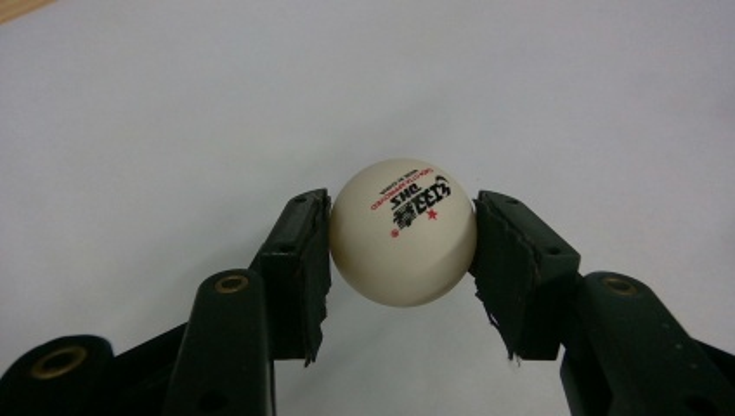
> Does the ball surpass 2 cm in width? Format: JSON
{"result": true}
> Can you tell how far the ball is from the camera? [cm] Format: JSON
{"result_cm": 7.9}
